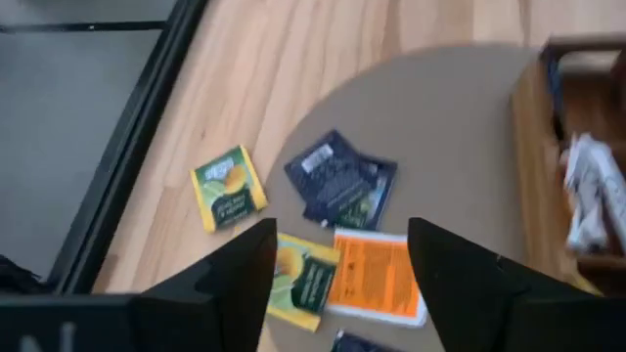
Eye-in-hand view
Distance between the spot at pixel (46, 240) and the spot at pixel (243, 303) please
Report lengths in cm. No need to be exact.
176cm
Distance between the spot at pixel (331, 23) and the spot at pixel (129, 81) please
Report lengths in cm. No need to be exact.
166cm
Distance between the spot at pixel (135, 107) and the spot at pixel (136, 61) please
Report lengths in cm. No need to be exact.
165cm
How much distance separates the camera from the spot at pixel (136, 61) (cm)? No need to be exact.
171cm
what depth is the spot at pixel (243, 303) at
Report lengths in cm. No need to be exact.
7cm
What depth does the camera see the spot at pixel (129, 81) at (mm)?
1661mm
